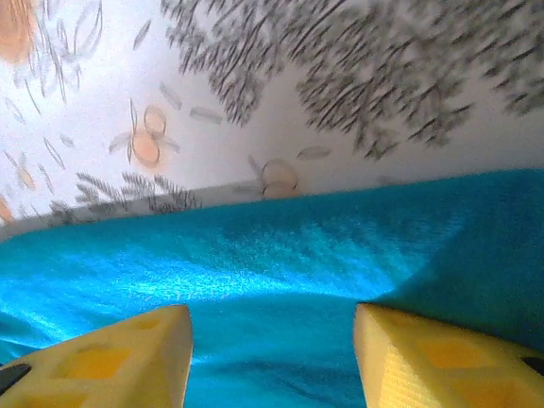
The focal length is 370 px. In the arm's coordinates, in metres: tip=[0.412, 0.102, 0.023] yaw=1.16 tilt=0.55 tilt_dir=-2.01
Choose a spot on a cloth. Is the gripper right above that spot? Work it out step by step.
Cloth: pixel (468, 251)
Where the gripper would land: (292, 300)
Gap right in the picture ≈ 0.038 m
Gap up in the picture ≈ 0.030 m
Picture right, in the arm's axes = (cos(yaw), sin(yaw)) = (cos(1.16), sin(1.16)) = (0.399, 0.917)
Picture up, in the arm's axes = (-sin(yaw), cos(yaw)) = (-0.917, 0.399)
Move = gap right × picture right + gap up × picture up = 0.038 × (0.399, 0.917) + 0.030 × (-0.917, 0.399) = (-0.012, 0.047) m
Goal = tip + move = (0.412, 0.102) + (-0.012, 0.047) = (0.400, 0.149) m
Distance to move = √((-0.012)² + 0.047²) = 0.049 m
Lined up (within 0.02 m)? 0.049 ≥ 0.02, so no
